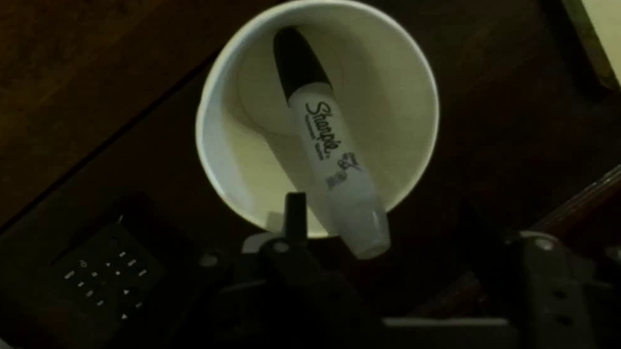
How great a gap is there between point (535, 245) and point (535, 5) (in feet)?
0.680

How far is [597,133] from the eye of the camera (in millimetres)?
312

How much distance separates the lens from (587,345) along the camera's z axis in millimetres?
80

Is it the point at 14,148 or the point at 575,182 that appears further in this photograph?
the point at 575,182

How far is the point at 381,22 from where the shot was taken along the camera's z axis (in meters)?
0.161

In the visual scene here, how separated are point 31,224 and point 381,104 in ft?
0.730

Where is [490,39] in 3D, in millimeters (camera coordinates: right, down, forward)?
(109, -82, 280)

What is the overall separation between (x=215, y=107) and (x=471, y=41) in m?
0.180

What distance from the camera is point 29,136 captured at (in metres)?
0.264

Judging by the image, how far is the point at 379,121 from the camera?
222 mm

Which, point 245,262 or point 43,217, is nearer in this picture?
point 245,262

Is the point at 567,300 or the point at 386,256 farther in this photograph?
the point at 386,256

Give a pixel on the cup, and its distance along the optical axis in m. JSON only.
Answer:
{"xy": [404, 88], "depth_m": 0.199}

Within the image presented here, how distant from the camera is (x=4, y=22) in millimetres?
244

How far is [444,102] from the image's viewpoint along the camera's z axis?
0.290 meters

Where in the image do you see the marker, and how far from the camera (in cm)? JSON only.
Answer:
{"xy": [332, 142], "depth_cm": 19.2}

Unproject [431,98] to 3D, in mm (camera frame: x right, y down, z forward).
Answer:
(47, -30, 181)

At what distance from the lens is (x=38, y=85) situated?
0.840ft

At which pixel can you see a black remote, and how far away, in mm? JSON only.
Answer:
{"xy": [108, 274], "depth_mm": 264}
